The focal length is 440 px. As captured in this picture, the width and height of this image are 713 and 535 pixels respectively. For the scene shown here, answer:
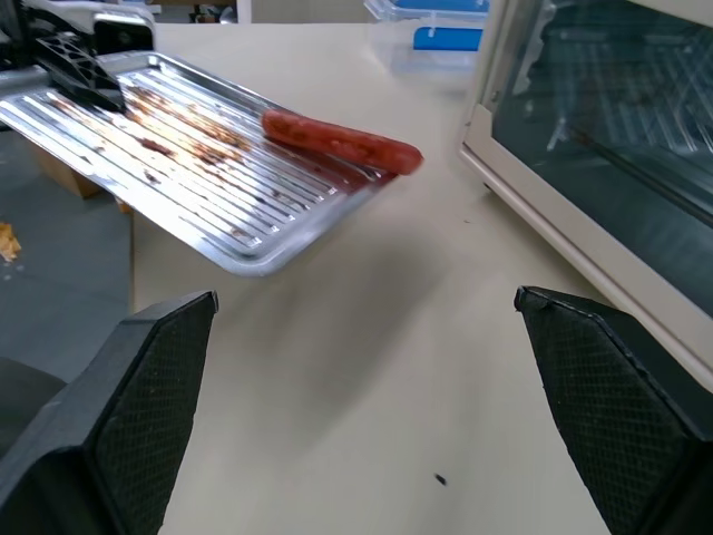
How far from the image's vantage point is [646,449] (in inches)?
2.46

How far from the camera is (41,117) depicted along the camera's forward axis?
0.243m

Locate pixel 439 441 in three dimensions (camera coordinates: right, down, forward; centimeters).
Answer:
(3.7, 7.4, 18.3)

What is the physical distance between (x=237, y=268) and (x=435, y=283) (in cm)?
12.2

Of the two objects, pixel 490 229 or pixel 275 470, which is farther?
pixel 490 229

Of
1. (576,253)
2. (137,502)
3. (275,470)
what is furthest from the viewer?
(576,253)

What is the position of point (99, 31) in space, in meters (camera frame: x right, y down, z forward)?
(-0.183, -0.170, 0.313)

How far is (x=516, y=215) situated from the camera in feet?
1.045

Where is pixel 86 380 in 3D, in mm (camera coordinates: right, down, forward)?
(-38, 17, 63)

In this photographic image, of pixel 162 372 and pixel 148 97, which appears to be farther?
pixel 148 97

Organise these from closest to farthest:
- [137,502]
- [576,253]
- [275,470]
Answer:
[137,502]
[275,470]
[576,253]

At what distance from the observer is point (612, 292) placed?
0.750 feet

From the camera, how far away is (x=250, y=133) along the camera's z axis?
278 millimetres

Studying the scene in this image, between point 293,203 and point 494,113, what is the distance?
0.500 ft

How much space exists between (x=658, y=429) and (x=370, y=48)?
60.7 cm

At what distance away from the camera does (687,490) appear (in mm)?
58

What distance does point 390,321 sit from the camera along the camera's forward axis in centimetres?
23.3

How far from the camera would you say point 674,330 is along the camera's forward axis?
0.202 m

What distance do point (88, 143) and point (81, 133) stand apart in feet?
0.038

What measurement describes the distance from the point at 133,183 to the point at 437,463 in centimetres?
19.3

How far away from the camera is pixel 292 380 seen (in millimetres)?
202

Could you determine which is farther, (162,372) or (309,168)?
(309,168)

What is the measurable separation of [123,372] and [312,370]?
0.148 meters
